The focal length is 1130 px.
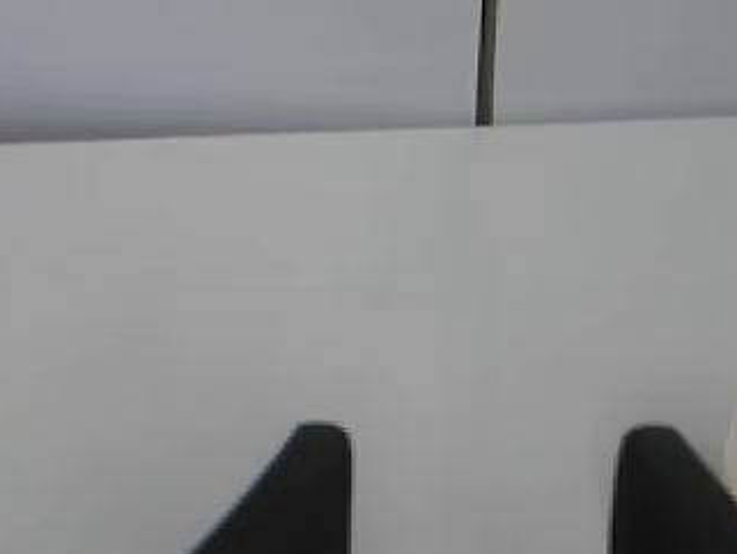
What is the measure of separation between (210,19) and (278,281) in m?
0.137

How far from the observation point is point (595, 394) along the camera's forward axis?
0.436 meters

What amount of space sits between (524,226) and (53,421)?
8.57 inches

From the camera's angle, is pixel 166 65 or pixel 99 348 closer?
pixel 99 348

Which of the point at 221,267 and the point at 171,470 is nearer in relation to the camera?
the point at 171,470

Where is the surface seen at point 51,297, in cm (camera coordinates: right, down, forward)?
(-13.1, 0.8, 49.0)

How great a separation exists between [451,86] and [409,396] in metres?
0.190

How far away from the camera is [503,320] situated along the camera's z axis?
1.547 feet

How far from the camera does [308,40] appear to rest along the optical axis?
1.791 feet

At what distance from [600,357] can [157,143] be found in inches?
10.04

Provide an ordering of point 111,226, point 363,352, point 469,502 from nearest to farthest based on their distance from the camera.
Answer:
point 469,502
point 363,352
point 111,226

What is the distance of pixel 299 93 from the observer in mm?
567

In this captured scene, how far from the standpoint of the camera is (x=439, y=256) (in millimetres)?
504

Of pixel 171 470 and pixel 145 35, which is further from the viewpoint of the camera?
pixel 145 35

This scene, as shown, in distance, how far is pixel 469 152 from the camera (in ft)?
1.846

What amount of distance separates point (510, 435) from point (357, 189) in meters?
0.168

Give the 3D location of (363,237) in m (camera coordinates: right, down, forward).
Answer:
(-0.002, -0.018, 0.515)

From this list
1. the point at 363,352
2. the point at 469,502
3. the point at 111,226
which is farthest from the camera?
the point at 111,226

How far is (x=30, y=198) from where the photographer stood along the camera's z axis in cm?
54.4

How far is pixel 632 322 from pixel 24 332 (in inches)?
9.73

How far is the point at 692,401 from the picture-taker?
1.406 feet

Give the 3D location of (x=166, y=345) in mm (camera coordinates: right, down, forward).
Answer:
(-80, 27, 464)

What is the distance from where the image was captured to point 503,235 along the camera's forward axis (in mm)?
513
